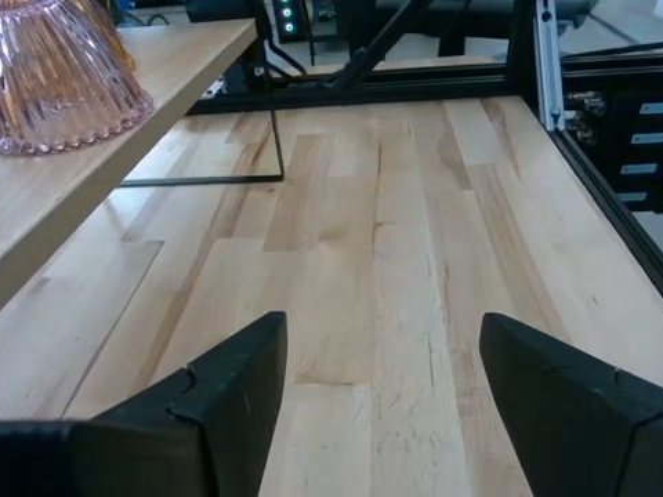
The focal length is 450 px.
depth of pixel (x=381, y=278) Around 32.1 centimeters.
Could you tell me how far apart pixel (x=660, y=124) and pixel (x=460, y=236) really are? roughly 40.9 centimeters
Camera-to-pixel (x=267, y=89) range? It's roughly 57.8 centimeters from the lens.
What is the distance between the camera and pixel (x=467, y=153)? Roughly 45.4 centimeters.
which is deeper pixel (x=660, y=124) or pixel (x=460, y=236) The more distant is pixel (x=660, y=124).
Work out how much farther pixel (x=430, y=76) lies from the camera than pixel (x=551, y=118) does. Around 12.1 centimeters deeper.
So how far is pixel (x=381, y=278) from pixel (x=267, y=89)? Best guess: 36.3 centimeters.
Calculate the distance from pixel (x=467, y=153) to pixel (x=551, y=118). Estimated: 11.6 centimeters.
